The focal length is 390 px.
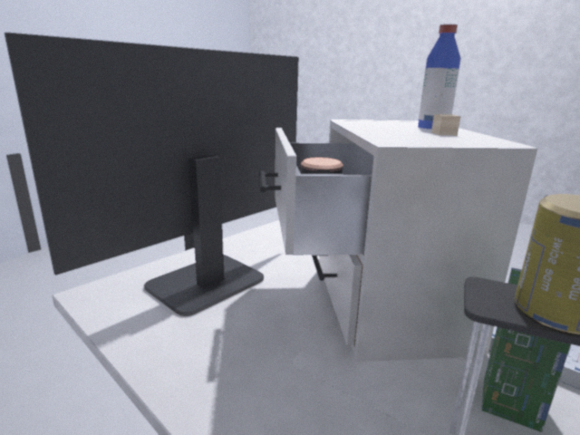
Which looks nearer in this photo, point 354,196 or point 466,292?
point 466,292

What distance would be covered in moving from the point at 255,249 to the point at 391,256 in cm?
51.6

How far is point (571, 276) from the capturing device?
323 millimetres

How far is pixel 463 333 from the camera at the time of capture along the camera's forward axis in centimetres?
62.1

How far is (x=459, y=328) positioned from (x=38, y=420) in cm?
157.6

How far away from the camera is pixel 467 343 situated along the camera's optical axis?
62.9 cm

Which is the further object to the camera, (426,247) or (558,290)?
(426,247)

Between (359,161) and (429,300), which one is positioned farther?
(359,161)

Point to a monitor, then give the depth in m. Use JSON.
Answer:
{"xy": [151, 151], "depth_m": 0.673}

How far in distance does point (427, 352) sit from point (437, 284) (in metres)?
0.128

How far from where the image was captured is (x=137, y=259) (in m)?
2.707

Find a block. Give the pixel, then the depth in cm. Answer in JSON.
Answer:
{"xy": [446, 124], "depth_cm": 62.1}

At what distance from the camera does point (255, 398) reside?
0.547 metres

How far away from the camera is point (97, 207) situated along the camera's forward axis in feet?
2.059

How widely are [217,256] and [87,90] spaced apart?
39.0 cm

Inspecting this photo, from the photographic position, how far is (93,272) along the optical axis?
252.0cm

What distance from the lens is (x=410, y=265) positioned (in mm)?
569

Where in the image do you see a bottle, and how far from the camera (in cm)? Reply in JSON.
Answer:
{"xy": [439, 77], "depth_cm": 67.2}

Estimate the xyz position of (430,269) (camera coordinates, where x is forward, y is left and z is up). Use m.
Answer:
(0.574, -0.209, -0.078)

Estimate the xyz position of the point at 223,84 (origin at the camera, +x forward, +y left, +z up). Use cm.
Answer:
(74.7, 12.9, 25.7)
